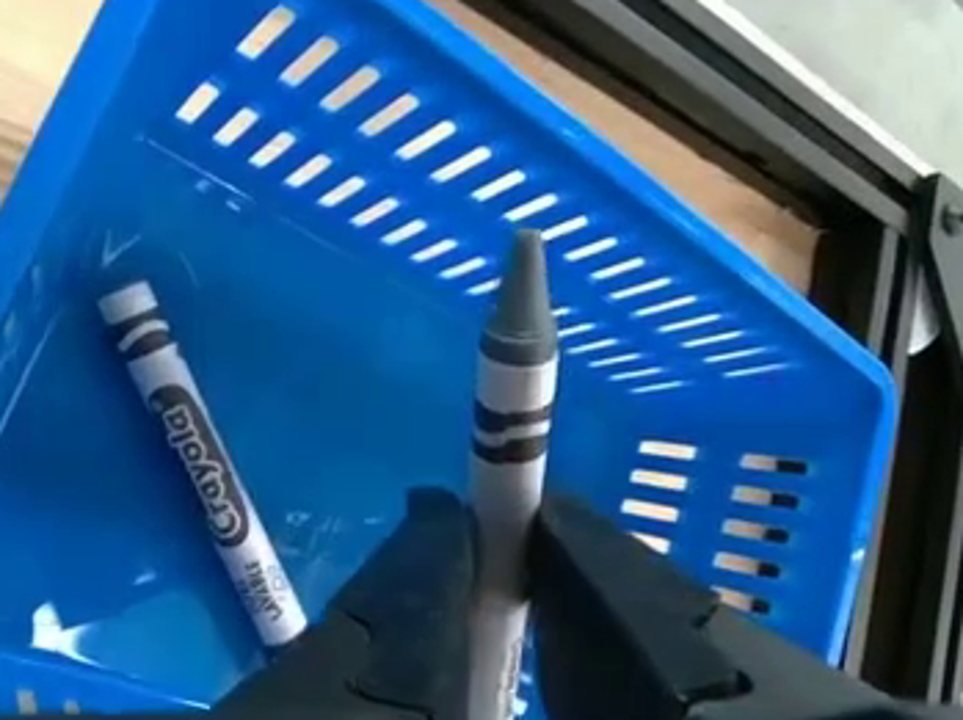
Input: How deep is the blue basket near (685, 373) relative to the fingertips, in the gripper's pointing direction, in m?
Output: 0.079 meters
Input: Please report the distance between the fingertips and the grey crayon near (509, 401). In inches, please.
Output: 0.9 inches
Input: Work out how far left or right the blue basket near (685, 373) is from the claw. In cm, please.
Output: right by 4.3 centimeters
